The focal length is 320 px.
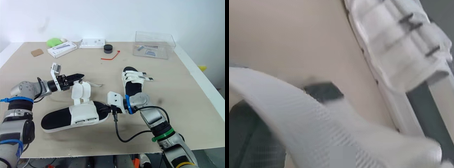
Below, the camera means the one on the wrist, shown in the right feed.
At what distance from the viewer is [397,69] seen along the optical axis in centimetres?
30.7

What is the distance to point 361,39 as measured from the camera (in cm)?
31.9

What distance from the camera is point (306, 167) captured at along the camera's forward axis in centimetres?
7.7

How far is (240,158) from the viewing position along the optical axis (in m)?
0.06

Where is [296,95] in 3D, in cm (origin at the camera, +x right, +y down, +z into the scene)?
(-1.1, 0.3, 8.3)

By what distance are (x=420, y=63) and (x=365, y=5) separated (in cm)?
7.8

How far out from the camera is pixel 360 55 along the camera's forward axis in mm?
331

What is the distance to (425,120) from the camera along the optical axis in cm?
31.9

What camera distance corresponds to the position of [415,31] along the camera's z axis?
11.96 inches

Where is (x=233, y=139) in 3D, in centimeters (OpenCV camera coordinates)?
(-2.2, 1.2, 6.8)

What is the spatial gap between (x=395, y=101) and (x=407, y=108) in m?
0.01

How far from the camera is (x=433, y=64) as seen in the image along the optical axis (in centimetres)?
29.4

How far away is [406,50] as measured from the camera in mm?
302

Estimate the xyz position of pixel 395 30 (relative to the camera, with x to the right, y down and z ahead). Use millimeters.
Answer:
(53, -52, 310)
